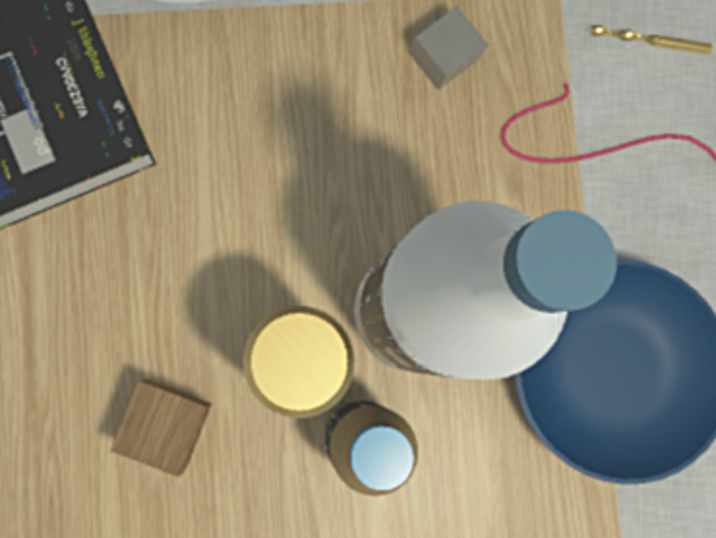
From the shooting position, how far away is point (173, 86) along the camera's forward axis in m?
0.569

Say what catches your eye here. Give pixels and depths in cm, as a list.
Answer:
- block [161, 426]: 50.8 cm
- can [298, 362]: 42.6 cm
- bowl [633, 380]: 57.2 cm

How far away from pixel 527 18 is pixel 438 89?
7.8cm

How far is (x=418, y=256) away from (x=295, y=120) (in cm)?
23.5

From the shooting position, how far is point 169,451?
507 mm

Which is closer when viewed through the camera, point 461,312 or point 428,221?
point 461,312

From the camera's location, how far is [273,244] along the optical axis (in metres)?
0.565

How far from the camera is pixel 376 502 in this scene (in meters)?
0.555

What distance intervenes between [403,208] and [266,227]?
0.289 feet

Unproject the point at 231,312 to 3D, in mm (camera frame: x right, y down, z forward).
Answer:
(-79, 27, 559)

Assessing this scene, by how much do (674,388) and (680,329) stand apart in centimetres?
3.6

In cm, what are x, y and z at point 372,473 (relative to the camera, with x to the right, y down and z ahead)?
(0.7, 9.9, 44.4)

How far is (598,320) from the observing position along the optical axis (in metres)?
0.574

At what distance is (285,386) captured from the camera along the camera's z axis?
0.424 meters

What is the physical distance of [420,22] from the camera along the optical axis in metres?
0.588

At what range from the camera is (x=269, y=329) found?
1.399ft
